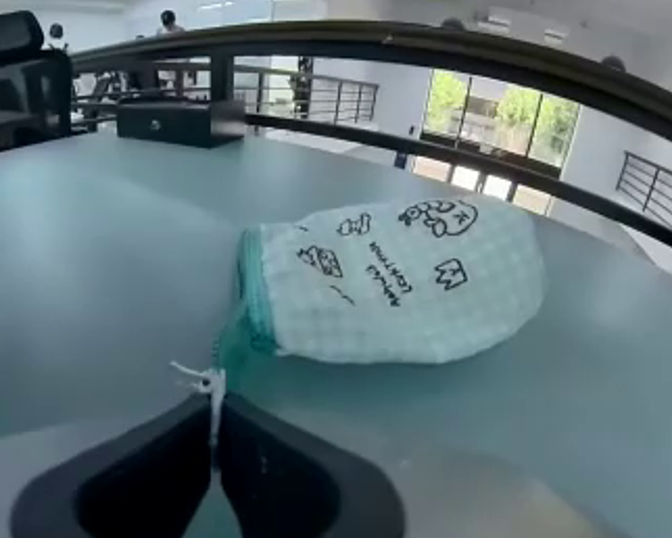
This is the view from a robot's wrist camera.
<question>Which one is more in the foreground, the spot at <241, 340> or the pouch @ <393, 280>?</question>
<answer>the spot at <241, 340></answer>
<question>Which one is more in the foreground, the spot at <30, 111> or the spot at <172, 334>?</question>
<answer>the spot at <172, 334></answer>
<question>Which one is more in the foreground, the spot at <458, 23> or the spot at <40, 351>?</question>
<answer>the spot at <40, 351></answer>
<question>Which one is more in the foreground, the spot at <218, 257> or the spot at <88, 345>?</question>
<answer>the spot at <88, 345></answer>
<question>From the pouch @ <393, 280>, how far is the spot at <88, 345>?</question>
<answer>7.1 inches</answer>
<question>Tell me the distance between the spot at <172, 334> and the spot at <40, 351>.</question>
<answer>3.0 inches</answer>
